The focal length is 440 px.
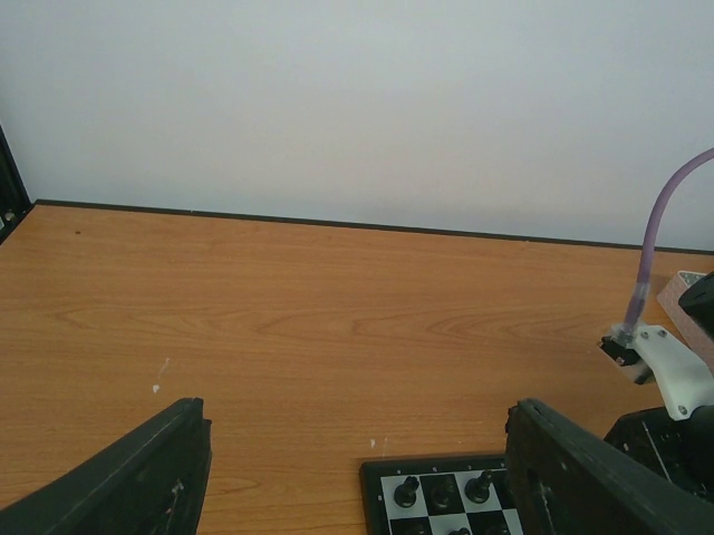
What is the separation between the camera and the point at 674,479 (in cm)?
25.6

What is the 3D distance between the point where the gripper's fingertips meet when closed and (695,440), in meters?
0.274

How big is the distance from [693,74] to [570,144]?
0.561 feet

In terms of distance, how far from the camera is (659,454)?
0.263 metres

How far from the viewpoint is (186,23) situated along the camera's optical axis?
0.495 metres

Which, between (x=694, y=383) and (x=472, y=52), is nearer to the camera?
(x=694, y=383)

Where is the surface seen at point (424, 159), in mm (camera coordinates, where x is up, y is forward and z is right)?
(159, 638, 104)

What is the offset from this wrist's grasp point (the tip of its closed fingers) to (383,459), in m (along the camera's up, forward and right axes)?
(-0.134, 0.290, 0.025)

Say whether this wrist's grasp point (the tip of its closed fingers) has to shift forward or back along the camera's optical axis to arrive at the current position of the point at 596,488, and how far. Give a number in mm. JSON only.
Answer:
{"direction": "back", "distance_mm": 28}

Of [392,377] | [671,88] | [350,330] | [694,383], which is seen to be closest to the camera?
[694,383]

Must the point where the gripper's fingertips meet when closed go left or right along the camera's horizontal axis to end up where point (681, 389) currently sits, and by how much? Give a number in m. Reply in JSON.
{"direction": "right", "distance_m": 0.209}

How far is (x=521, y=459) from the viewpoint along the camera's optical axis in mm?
90

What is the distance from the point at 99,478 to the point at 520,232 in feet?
2.494

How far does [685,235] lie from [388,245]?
57.8 centimetres

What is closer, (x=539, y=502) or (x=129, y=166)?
(x=539, y=502)

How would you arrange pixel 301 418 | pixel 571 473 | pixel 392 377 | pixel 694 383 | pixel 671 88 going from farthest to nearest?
pixel 671 88
pixel 392 377
pixel 301 418
pixel 694 383
pixel 571 473

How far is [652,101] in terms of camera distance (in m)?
0.611

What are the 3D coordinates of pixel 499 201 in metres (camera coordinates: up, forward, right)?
(0.108, 0.698, 0.234)

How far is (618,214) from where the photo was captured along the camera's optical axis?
0.739 metres

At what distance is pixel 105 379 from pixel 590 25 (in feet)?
2.221

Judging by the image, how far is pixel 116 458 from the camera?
6.8 cm

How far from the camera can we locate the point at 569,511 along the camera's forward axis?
77 millimetres

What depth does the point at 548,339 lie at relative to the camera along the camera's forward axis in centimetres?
53.5

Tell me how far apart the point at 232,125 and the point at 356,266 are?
0.250 meters

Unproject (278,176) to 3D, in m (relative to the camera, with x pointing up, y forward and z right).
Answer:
(0.134, 0.634, -0.109)

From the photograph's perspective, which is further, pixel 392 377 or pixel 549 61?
pixel 549 61

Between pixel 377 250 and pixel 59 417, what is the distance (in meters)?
0.410
